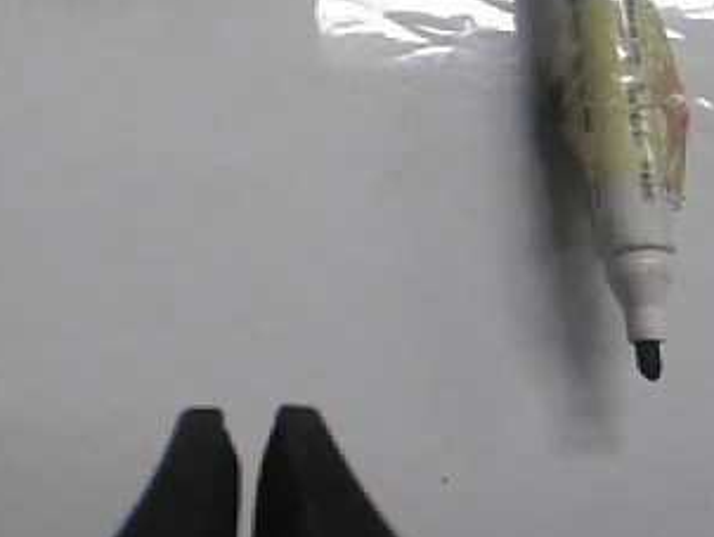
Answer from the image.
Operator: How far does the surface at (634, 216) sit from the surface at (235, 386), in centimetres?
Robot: around 9.0 centimetres
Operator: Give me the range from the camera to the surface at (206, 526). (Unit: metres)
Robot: around 0.090 metres
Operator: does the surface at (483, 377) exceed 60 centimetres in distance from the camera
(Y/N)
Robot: N
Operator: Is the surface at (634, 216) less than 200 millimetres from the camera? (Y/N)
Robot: N
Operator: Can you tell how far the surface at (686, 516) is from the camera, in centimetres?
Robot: around 25.6 centimetres
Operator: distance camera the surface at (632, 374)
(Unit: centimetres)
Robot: around 26.2 centimetres
